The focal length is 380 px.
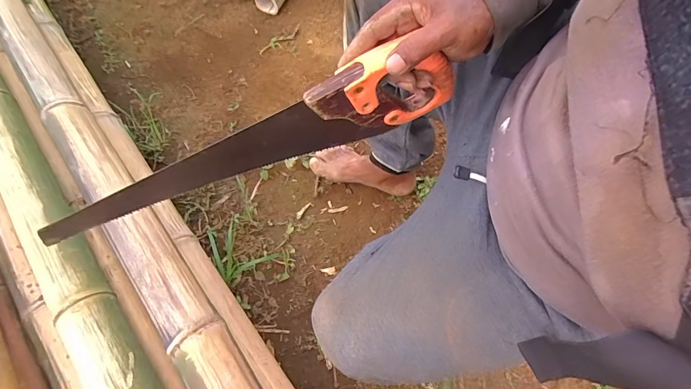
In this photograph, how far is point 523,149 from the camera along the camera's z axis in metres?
0.32

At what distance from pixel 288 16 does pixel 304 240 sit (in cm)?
67.7

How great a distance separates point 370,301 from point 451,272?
0.329 feet

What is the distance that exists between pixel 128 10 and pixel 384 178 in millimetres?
930

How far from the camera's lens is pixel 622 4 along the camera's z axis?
0.708ft

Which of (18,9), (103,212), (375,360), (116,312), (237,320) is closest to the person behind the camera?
(103,212)

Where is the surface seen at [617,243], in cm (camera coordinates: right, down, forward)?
(15.3, 2.8, 21.3)

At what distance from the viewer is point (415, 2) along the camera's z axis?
336mm

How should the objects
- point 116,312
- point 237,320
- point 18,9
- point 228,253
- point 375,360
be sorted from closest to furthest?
point 375,360 < point 116,312 < point 237,320 < point 228,253 < point 18,9

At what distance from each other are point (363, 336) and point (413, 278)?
0.09 m

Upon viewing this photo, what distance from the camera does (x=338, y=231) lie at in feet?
2.63

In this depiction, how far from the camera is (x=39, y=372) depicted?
57.0 cm

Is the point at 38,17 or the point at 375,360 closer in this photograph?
the point at 375,360

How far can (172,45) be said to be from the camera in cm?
105.0

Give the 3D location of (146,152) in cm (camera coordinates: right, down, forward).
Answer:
(-45.6, -9.6, 87.3)

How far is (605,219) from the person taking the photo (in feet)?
0.73

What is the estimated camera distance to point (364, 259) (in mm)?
499

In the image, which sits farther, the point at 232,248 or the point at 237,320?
the point at 232,248

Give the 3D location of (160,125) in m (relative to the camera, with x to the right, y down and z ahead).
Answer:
(-0.451, -0.168, 0.932)

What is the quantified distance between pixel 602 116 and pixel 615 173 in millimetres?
38

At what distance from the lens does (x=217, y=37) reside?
1.07 metres

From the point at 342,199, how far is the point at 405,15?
521 millimetres

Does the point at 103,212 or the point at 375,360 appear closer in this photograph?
the point at 103,212
